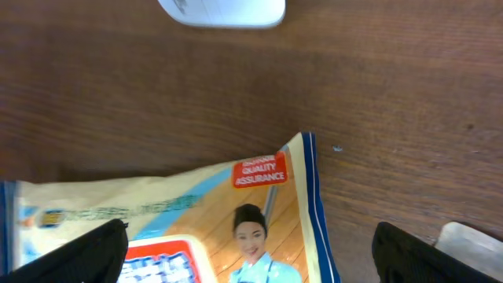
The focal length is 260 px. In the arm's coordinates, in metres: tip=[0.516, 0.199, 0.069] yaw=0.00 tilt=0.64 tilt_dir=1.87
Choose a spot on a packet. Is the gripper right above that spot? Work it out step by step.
Packet: pixel (224, 219)
Spot straight below the gripper: (262, 223)
Offset right in the image ≈ -0.019 m
Offset up in the image ≈ 0.001 m
Image right, in the arm's axes = (cos(yaw), sin(yaw)) = (cos(0.00), sin(0.00)) = (1.000, 0.000)
Image up, in the arm's axes = (-sin(yaw), cos(yaw)) = (0.000, 1.000)
Move = offset right × image right + offset up × image up = -0.019 × (1.000, 0.000) + 0.001 × (0.000, 1.000) = (-0.019, 0.001) m
New position = tip + move = (0.516, 0.199) + (-0.019, 0.001) = (0.497, 0.200) m
Length of the move = √((-0.019)² + 0.001²) = 0.019 m
Lined up (within 0.02 m)? 0.019 < 0.02, so yes
